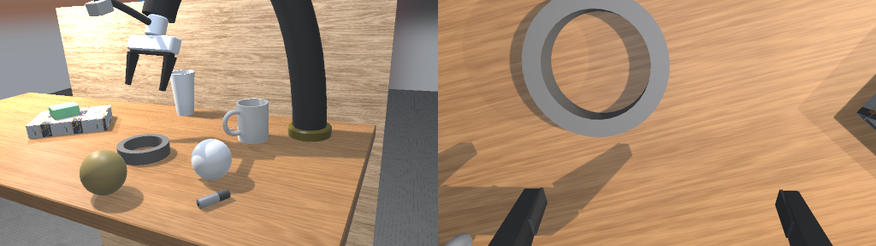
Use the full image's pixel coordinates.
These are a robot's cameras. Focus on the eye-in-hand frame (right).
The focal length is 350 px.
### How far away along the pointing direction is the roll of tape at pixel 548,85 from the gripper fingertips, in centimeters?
About 10.6 centimeters.

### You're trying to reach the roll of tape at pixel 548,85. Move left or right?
Left.

